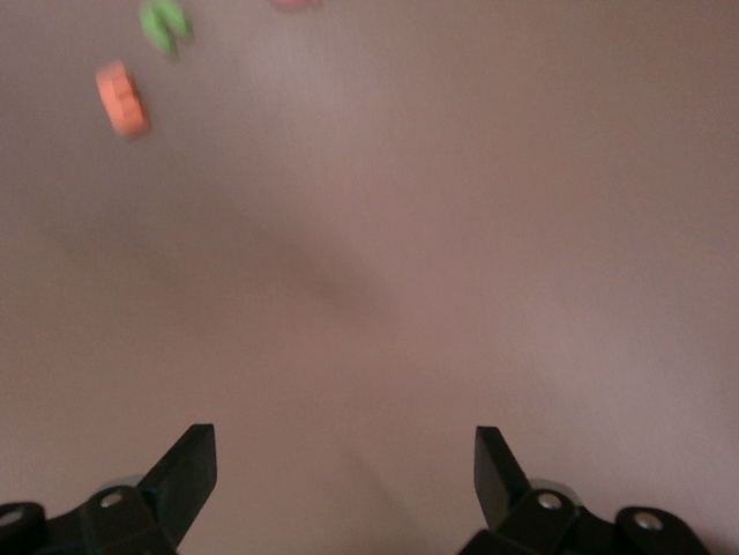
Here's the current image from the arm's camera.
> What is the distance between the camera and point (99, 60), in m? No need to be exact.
Close to 0.28 m.
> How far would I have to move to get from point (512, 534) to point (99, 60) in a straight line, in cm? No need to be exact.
The distance is about 33 cm.
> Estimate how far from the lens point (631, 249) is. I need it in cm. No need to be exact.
Looks like 26 cm.
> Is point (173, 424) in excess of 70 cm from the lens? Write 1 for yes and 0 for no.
0
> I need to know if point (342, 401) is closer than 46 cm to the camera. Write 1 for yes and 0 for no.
1
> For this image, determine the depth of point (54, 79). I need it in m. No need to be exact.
It's 0.28 m away.
